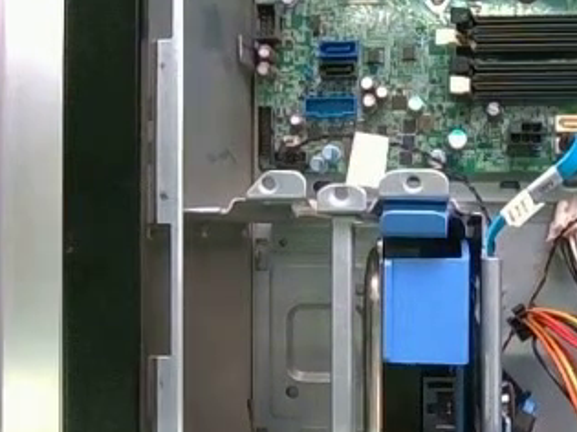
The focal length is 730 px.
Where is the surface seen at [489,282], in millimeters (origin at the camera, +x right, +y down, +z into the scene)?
(53, 18, 186)

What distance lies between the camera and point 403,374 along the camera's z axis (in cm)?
18.3

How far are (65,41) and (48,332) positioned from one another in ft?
0.734

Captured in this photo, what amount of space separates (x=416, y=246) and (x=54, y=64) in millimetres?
257

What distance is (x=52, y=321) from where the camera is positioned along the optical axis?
37.2 centimetres

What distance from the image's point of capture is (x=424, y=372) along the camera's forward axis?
182mm

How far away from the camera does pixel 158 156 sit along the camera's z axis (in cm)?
18.3

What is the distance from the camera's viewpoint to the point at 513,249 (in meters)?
0.318

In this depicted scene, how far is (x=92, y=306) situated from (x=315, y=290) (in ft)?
0.576

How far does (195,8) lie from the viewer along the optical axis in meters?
0.271

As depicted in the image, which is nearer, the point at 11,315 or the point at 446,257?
the point at 446,257

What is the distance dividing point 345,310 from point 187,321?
86 millimetres

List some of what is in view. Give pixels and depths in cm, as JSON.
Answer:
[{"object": "disk", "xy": [427, 304], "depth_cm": 17.8}]

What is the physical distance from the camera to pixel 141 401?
0.581ft

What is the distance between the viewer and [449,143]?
315mm

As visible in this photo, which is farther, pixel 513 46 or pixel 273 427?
pixel 273 427

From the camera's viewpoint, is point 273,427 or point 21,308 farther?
point 21,308

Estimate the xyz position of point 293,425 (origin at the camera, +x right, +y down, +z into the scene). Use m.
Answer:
(0.003, 0.099, 0.342)
